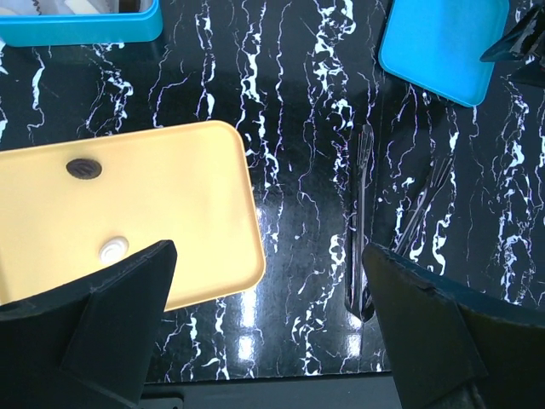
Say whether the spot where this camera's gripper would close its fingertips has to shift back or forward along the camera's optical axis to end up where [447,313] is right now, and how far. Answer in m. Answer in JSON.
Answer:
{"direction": "back", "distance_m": 0.069}

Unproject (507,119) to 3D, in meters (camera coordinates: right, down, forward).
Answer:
(0.379, -0.142, 0.531)

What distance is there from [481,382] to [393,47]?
1.661 feet

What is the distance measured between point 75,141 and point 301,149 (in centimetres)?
28.2

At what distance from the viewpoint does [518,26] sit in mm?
407

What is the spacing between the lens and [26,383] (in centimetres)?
6.4

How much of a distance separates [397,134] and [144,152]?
1.156ft

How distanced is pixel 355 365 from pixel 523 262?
33.5cm

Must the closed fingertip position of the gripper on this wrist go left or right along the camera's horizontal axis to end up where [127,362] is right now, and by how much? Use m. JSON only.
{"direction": "left", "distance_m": 0.044}

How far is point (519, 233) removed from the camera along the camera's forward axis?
545 millimetres

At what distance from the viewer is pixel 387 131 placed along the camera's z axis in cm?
48.3

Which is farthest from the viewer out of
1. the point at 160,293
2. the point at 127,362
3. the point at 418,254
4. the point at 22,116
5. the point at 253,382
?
the point at 418,254

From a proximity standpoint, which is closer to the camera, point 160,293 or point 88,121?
point 160,293

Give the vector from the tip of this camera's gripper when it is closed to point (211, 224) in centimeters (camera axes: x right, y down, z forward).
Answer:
(-7.8, 0.2, 27.8)

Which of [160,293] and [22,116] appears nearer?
[160,293]

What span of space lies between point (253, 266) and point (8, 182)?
30.3 centimetres

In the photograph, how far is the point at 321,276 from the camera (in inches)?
18.44

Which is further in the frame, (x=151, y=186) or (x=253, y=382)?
(x=253, y=382)

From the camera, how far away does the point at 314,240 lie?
46.4cm

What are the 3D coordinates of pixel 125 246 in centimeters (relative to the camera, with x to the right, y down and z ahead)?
(-18.0, 4.7, 40.1)

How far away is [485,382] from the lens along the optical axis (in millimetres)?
67

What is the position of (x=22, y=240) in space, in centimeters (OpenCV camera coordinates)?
(-29.1, 3.8, 38.0)

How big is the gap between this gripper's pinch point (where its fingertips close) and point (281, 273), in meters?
0.314

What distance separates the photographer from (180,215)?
0.419 m

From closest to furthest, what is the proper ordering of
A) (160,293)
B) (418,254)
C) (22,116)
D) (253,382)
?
(160,293) → (22,116) → (253,382) → (418,254)

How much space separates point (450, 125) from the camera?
0.507 metres

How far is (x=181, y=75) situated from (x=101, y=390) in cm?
39.9
